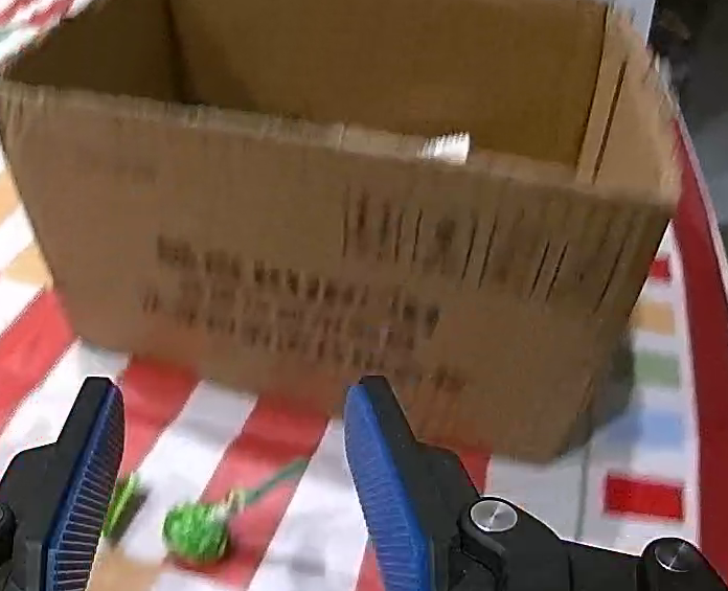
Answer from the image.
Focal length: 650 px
In this image, the depth of the point at x=605, y=206 is roughly 16.4 centimeters.
In this image, the depth of the point at x=440, y=349 is roughly 22.5 centimeters.
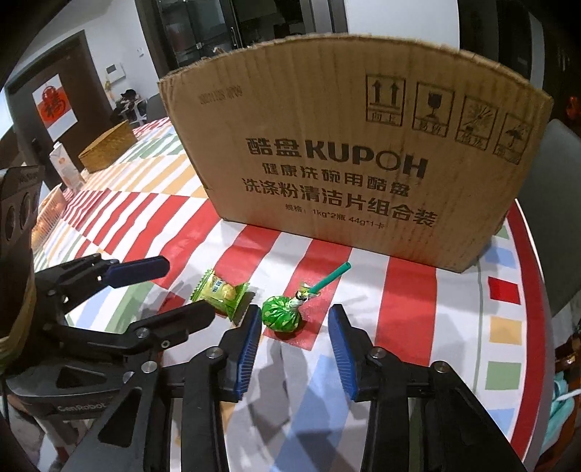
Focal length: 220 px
In this image, the depth of the point at x=314, y=252 is roughly 18.2 centimeters.
In this image, the depth of the point at x=253, y=155 is roughly 13.3 centimeters.
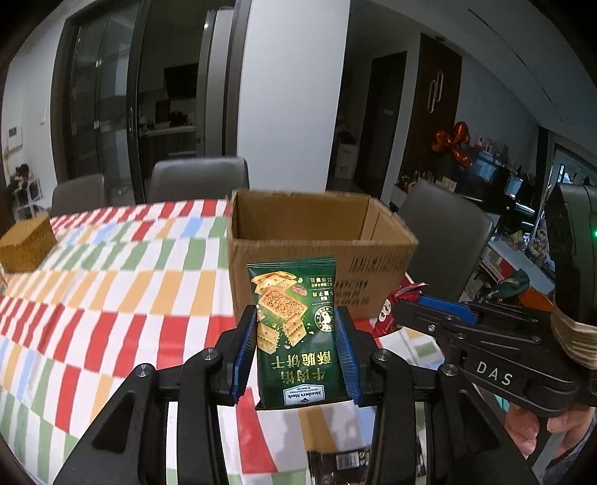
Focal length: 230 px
In this image, the depth of the point at x=274, y=267 is roughly 13.0 centimeters.
In this image, the depth of the point at x=252, y=115 is roughly 116.0 centimeters.
